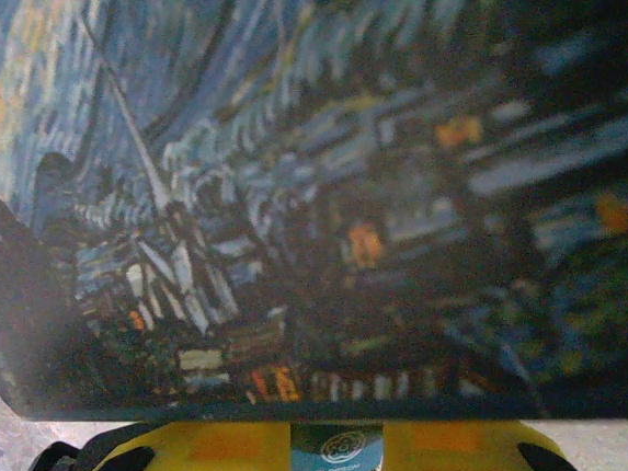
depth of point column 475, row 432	66 millimeters
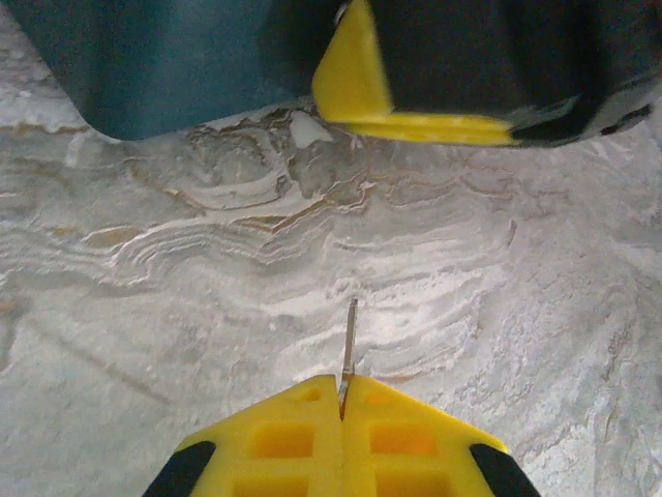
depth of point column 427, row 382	173 millimeters
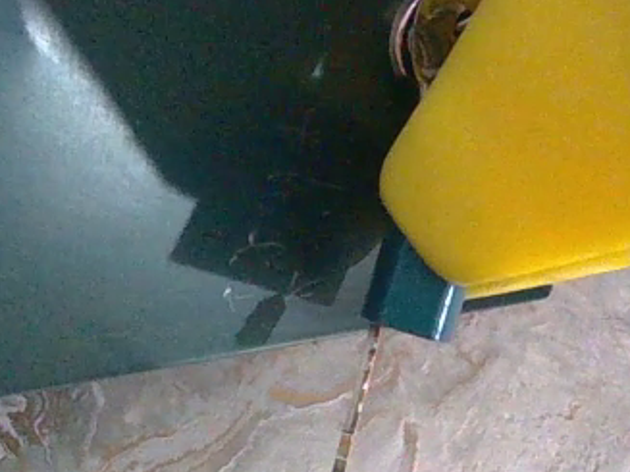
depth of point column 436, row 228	84 millimeters
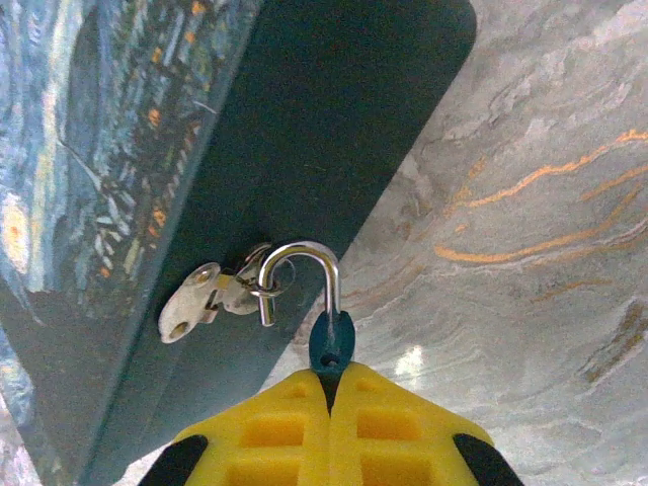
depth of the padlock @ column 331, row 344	97 millimeters
